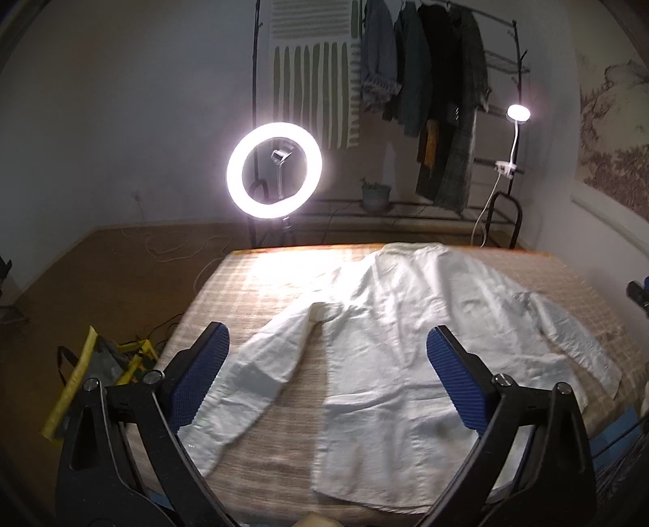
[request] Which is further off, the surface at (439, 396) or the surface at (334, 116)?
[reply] the surface at (334, 116)
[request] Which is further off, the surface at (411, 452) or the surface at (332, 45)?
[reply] the surface at (332, 45)
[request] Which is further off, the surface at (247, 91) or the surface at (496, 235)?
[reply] the surface at (496, 235)
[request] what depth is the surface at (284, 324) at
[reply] 0.451 meters
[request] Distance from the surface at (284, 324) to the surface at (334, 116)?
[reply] 1.081 meters
